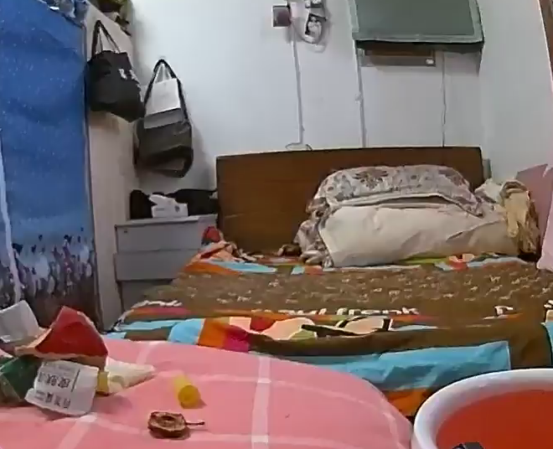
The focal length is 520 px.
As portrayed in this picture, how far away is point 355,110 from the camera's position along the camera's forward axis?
276.4 cm

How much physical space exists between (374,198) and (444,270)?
0.522m

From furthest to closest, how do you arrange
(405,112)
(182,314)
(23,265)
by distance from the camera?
(405,112) → (23,265) → (182,314)

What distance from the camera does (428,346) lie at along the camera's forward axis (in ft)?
2.424

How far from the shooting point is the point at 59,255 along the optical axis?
1.659 metres

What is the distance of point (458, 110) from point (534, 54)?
76.2cm

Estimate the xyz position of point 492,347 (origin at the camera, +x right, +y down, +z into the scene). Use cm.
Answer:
(32.6, 17.2, 70.9)

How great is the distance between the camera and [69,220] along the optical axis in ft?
5.793

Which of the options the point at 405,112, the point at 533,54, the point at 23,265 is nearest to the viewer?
the point at 23,265

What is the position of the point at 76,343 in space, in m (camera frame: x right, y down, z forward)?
(-0.132, 0.077, 0.318)

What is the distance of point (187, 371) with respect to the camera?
15.48 inches

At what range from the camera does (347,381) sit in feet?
1.435

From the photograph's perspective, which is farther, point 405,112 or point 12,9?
point 405,112

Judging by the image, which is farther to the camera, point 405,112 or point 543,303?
point 405,112

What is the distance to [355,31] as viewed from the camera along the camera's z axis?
8.758ft

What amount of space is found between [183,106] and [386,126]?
43.88 inches

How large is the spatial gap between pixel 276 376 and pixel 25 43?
1585 millimetres

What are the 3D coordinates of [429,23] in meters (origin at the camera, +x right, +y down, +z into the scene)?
(0.858, -1.127, 2.627)

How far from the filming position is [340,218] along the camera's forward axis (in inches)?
85.14

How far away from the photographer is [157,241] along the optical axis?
7.747ft

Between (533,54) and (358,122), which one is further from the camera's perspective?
(358,122)

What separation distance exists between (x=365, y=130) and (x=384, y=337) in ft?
7.054

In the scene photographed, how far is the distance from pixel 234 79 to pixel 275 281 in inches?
57.78
